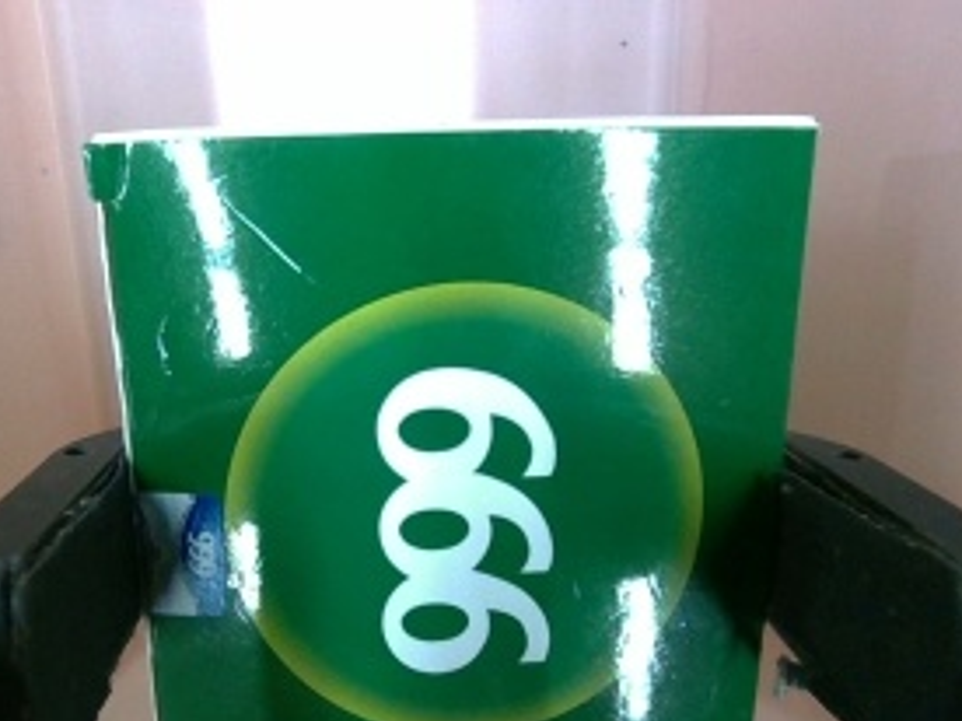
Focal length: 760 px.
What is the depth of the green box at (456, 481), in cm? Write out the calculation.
Actual size ≈ 7.2 cm
Endpoints: (142, 489), (775, 473)
Size in the image = √((775 - 142)² + (489 - 473)²) = 633 px
Depth = focal length × actual size / size in the image = 760 × 7.2 / 633 = 8.6 cm
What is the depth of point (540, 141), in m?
0.076
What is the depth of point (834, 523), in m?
0.079
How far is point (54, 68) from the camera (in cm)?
17.3
